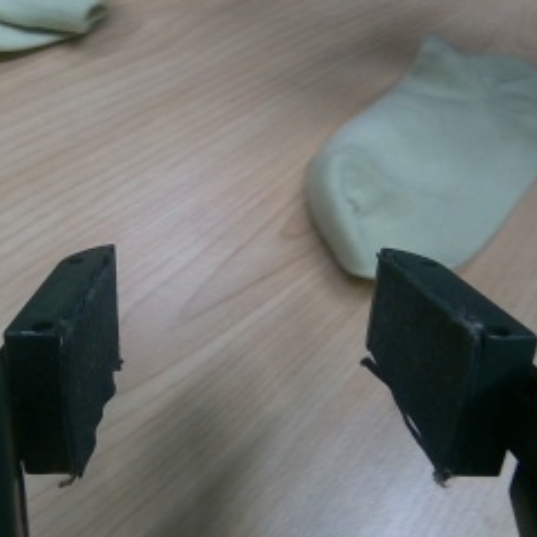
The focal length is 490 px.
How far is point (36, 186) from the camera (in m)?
0.17
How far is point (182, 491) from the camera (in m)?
0.12
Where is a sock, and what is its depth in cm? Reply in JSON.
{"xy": [424, 173], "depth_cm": 19.8}
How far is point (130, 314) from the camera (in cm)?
14.4
